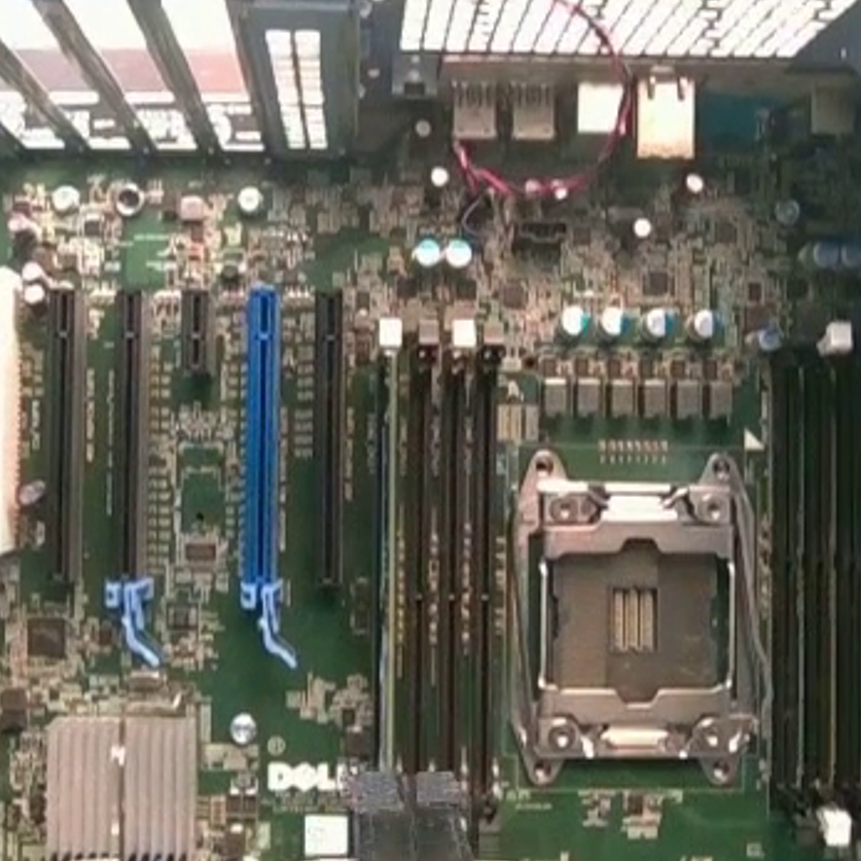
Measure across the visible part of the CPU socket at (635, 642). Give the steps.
Physical span: about 8.5 cm
Edge pixels: (635, 485), (635, 760)
Span in pixels = 760 - 485 = 275 px
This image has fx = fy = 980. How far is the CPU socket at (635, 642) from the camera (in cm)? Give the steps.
Depth = focal length * physical span / span in pixels = 980 * 8.5 / 275 = 30.3 cm
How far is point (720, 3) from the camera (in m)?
0.241
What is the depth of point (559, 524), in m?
0.301
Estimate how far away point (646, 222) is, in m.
0.298
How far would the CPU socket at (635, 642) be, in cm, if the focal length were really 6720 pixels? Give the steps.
Depth = focal length * physical span / span in pixels = 6720 * 8.5 / 275 = 207.7 cm
